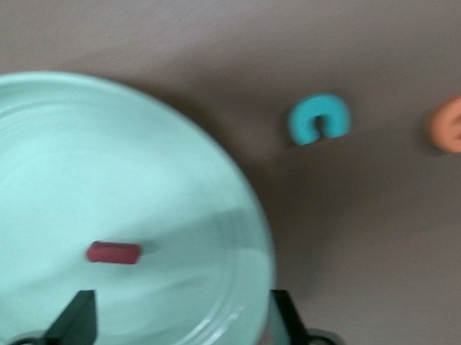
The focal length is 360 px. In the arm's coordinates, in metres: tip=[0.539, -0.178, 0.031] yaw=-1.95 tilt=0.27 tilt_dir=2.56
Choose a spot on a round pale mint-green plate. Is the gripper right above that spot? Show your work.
Round pale mint-green plate: at (34, 166)
Going straight down, the gripper lands at: (189, 263)
Error right in the picture ≈ -0.077 m
Error up in the picture ≈ 0.055 m
Picture right, in the arm's axes = (cos(yaw), sin(yaw)) = (cos(-1.95), sin(-1.95)) = (-0.370, -0.929)
Picture up, in the arm's axes = (-sin(yaw), cos(yaw)) = (0.929, -0.370)
Move = error right × picture right + error up × picture up = -0.077 × (-0.370, -0.929) + 0.055 × (0.929, -0.370) = (0.080, 0.051) m
Goal = tip + move = (0.539, -0.178) + (0.080, 0.051) = (0.619, -0.127) m
Length of the move = √(0.080² + 0.051²) = 0.095 m
Lined up (within 0.02 m)? 0.095 ≥ 0.02, so no
